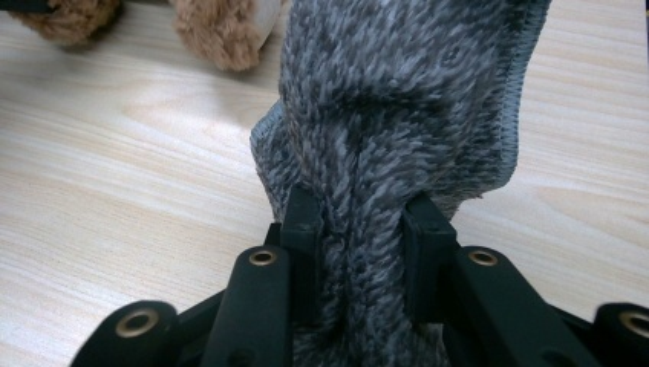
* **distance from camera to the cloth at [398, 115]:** 8.1 centimeters
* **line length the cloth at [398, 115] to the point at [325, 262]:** 4.2 centimeters
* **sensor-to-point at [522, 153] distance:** 18.1 centimeters
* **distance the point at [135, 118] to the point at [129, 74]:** 3.7 centimeters
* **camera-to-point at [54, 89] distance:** 21.6 centimeters
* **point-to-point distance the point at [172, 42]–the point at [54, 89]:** 8.1 centimeters
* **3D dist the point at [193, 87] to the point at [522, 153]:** 19.9 centimeters
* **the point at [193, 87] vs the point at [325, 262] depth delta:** 12.3 centimeters
